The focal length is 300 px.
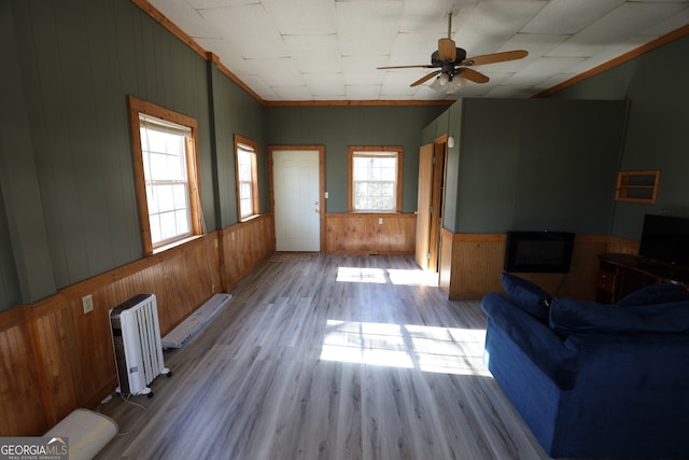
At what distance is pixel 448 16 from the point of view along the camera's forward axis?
106 inches

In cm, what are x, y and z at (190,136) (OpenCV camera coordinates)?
(-173, -105, 331)

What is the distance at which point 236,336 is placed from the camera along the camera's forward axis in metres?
2.98

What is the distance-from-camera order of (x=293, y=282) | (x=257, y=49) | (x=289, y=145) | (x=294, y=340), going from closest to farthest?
(x=294, y=340) → (x=257, y=49) → (x=293, y=282) → (x=289, y=145)

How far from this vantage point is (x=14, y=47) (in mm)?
1531

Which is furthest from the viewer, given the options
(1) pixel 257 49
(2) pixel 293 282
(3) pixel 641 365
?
(2) pixel 293 282

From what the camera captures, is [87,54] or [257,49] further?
[257,49]

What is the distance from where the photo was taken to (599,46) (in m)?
3.35

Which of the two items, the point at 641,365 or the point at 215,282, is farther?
the point at 215,282

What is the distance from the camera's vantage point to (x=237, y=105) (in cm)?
453

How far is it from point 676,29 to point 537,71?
137 cm

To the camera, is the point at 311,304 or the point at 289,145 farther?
the point at 289,145

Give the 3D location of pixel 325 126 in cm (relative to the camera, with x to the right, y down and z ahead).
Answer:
(-38, -207, 590)

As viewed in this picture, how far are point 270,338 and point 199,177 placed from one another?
2026 millimetres

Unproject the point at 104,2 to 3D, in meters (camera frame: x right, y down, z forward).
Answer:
(-1.74, -1.65, 2.15)

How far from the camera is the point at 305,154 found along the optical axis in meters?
6.02

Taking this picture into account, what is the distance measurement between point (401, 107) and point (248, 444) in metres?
5.72

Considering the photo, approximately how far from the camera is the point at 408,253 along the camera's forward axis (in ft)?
20.2

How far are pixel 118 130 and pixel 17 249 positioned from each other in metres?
1.13

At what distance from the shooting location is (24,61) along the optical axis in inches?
63.4

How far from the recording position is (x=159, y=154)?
9.58 feet

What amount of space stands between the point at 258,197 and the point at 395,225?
2783mm

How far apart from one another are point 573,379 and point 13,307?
2.95m
